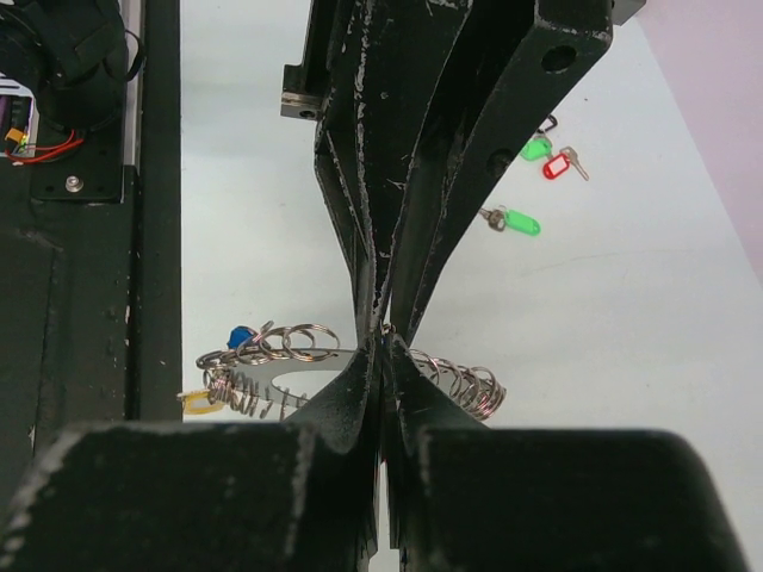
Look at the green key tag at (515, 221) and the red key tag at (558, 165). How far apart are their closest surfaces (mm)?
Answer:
74 mm
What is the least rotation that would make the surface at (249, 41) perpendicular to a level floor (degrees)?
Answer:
90 degrees
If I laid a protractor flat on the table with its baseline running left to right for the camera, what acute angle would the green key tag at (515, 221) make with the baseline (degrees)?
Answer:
15 degrees
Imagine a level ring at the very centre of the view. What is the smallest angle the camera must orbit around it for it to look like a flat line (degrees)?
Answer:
64 degrees
